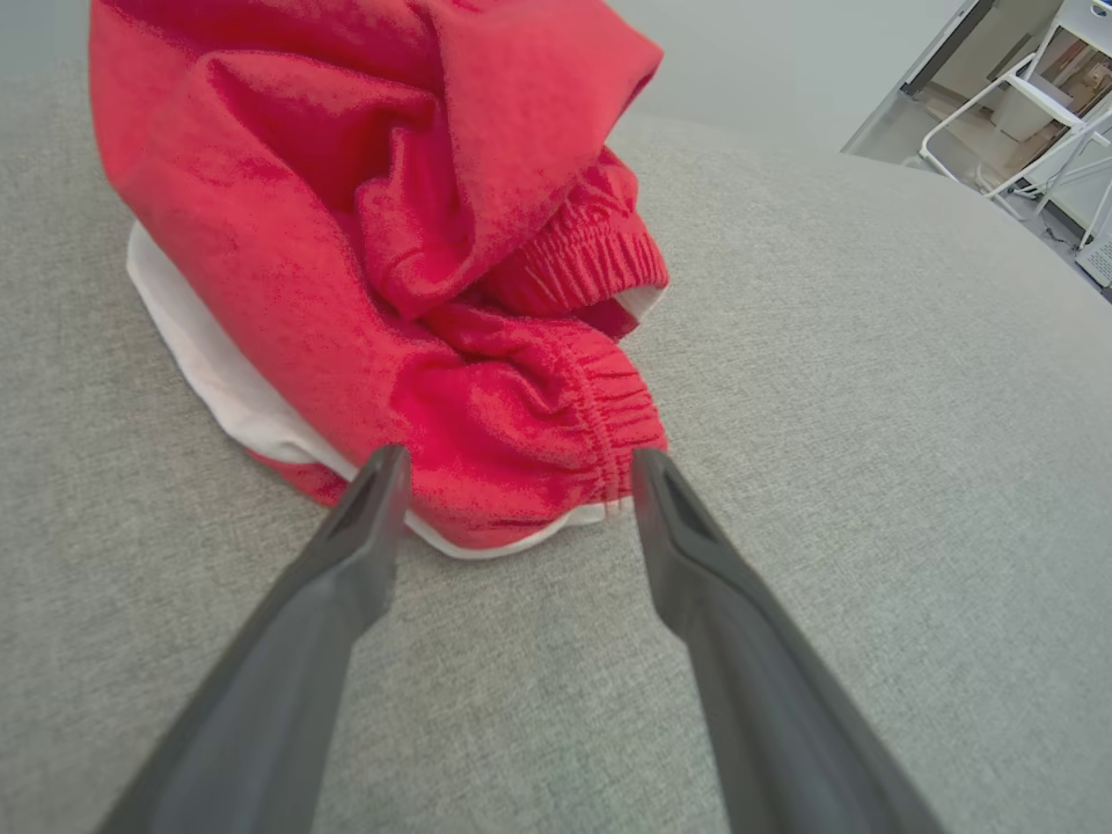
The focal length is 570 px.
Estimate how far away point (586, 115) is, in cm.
11.4
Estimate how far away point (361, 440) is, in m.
0.123
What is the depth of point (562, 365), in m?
0.122
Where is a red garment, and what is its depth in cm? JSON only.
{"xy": [360, 266], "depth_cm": 12.8}
